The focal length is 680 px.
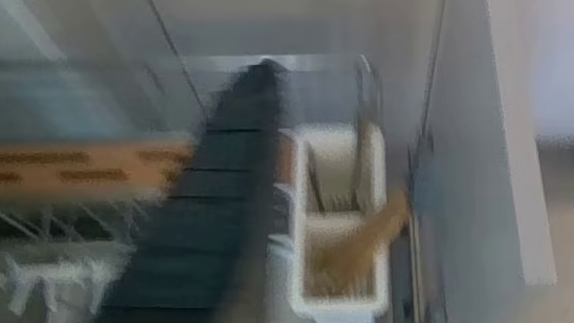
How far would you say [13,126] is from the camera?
739 mm

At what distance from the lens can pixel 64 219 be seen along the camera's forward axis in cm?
68.7

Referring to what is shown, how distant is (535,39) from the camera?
792 millimetres

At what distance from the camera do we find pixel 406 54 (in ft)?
2.711

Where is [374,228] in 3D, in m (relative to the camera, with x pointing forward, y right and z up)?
(0.568, 0.074, -0.055)

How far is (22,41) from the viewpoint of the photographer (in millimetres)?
669

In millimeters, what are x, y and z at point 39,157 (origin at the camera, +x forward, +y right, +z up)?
(655, -216, 5)

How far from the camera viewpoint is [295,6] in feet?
2.443

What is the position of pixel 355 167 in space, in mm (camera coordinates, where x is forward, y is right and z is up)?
(625, 64, -5)

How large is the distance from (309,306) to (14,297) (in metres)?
0.289

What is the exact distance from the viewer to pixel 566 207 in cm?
110.9

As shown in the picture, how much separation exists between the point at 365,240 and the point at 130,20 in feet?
1.244

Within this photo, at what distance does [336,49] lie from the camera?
819 mm

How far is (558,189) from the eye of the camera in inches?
44.16

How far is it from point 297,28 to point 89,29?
219mm
